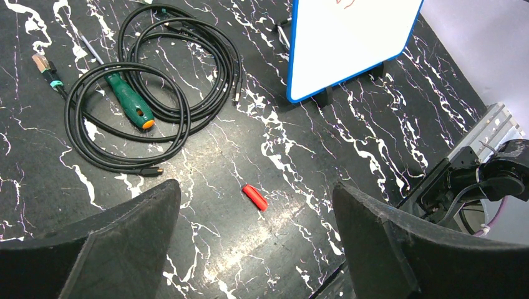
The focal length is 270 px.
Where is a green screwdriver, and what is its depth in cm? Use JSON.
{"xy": [138, 112], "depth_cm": 33.6}
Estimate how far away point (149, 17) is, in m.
0.394
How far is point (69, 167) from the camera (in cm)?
31.4
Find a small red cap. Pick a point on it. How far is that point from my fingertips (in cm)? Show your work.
Where the fingertips would meet: pixel (255, 184), depth ≈ 14.9 cm
Small red cap: pixel (250, 191), depth ≈ 37.1 cm
Ahead = object depth - fingertip depth = 37.1 - 14.9 = 22.2 cm
Right of the fingertips ≈ -1.0 cm
Down from the fingertips ≈ 3.6 cm
Straight-line distance = √(ahead² + right² + down²) = √(22.2² + (-1.0)² + 3.6²) = 22.5 cm
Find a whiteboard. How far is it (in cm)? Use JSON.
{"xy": [351, 33], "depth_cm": 39.9}
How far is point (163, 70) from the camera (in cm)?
38.2
